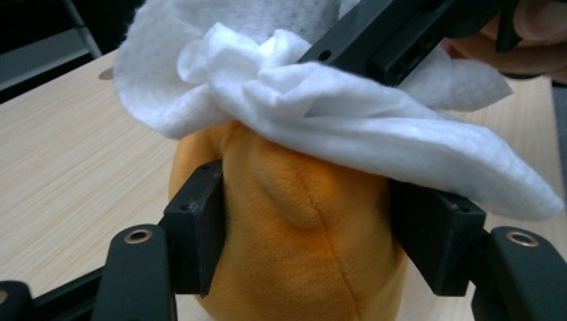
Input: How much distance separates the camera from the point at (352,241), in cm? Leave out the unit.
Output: 7.5
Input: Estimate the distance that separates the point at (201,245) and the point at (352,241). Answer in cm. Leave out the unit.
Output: 3.7
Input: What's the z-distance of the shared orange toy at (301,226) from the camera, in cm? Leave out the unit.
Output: 7.1
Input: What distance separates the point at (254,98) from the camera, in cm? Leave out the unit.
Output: 6.2
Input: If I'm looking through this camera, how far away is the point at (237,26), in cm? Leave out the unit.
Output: 6.4
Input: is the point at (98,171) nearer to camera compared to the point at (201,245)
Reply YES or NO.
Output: NO
